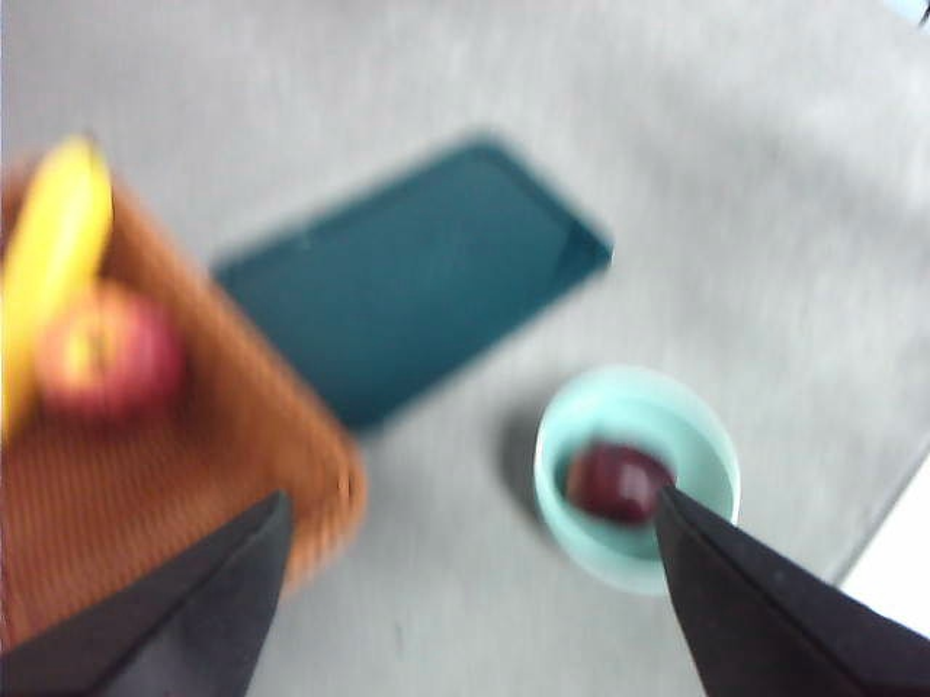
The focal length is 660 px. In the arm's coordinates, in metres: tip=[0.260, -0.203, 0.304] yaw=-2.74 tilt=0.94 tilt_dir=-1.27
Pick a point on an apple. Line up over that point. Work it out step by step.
Apple: pixel (111, 356)
Going straight down, the gripper lands at: (408, 686)
Gap right in the image ≈ -0.158 m
Gap up in the image ≈ 0.134 m
Image right, in the arm's axes = (cos(yaw), sin(yaw)) = (cos(-2.74), sin(-2.74)) = (-0.920, -0.391)
Image up, in the arm's axes = (-sin(yaw), cos(yaw)) = (0.391, -0.920)
Move = gap right × image right + gap up × image up = -0.158 × (-0.920, -0.391) + 0.134 × (0.391, -0.920) = (0.198, -0.062) m
Goal = tip + move = (0.260, -0.203) + (0.198, -0.062) = (0.458, -0.265) m
Distance to move = √(0.198² + (-0.062)²) = 0.207 m
Lined up already (within 0.02 m)? 0.207 ≥ 0.02, so no
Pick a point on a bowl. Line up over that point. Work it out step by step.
Bowl: pixel (637, 407)
Going straight down, the gripper lands at: (408, 686)
Gap right in the image ≈ 0.138 m
Gap up in the image ≈ 0.161 m
Image right, in the arm's axes = (cos(yaw), sin(yaw)) = (cos(-2.74), sin(-2.74)) = (-0.920, -0.391)
Image up, in the arm's axes = (-sin(yaw), cos(yaw)) = (0.391, -0.920)
Move = gap right × image right + gap up × image up = 0.138 × (-0.920, -0.391) + 0.161 × (0.391, -0.920) = (-0.064, -0.202) m
Goal = tip + move = (0.260, -0.203) + (-0.064, -0.202) = (0.196, -0.405) m
Distance to move = √((-0.064)² + (-0.202)²) = 0.212 m
Lined up already (within 0.02 m)? 0.212 ≥ 0.02, so no
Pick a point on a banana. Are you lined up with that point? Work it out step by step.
Banana: pixel (60, 240)
Going straight down, the gripper lands at: (408, 686)
Gap right in the image ≈ -0.197 m
Gap up in the image ≈ 0.196 m
Image right, in the arm's axes = (cos(yaw), sin(yaw)) = (cos(-2.74), sin(-2.74)) = (-0.920, -0.391)
Image up, in the arm's axes = (-sin(yaw), cos(yaw)) = (0.391, -0.920)
Move = gap right × image right + gap up × image up = -0.197 × (-0.920, -0.391) + 0.196 × (0.391, -0.920) = (0.258, -0.103) m
Goal = tip + move = (0.260, -0.203) + (0.258, -0.103) = (0.518, -0.306) m
Distance to move = √(0.258² + (-0.103)²) = 0.278 m
Lined up (within 0.02 m)? 0.278 ≥ 0.02, so no
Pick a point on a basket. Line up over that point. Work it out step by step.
Basket: pixel (102, 507)
Going straight down, the gripper lands at: (408, 686)
Gap right in the image ≈ -0.168 m
Gap up in the image ≈ 0.080 m
Image right, in the arm's axes = (cos(yaw), sin(yaw)) = (cos(-2.74), sin(-2.74)) = (-0.920, -0.391)
Image up, in the arm's axes = (-sin(yaw), cos(yaw)) = (0.391, -0.920)
Move = gap right × image right + gap up × image up = -0.168 × (-0.920, -0.391) + 0.080 × (0.391, -0.920) = (0.186, -0.008) m
Goal = tip + move = (0.260, -0.203) + (0.186, -0.008) = (0.446, -0.211) m
Distance to move = √(0.186² + (-0.008)²) = 0.186 m
Lined up already (within 0.02 m)? 0.186 ≥ 0.02, so no
